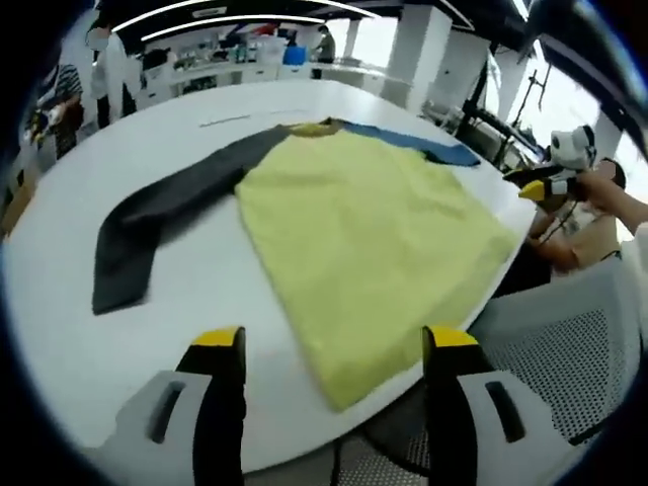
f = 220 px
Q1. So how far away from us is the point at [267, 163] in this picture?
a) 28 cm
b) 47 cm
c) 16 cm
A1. a) 28 cm

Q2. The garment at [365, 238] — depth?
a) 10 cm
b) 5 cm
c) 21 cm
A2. c) 21 cm

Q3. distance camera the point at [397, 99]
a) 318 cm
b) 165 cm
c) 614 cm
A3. a) 318 cm

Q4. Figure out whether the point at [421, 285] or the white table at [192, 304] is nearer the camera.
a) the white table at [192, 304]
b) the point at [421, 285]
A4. a) the white table at [192, 304]

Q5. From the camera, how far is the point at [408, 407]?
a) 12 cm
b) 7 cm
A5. a) 12 cm

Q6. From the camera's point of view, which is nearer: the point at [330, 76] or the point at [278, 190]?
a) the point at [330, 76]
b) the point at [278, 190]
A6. b) the point at [278, 190]

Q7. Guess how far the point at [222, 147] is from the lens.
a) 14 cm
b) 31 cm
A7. b) 31 cm

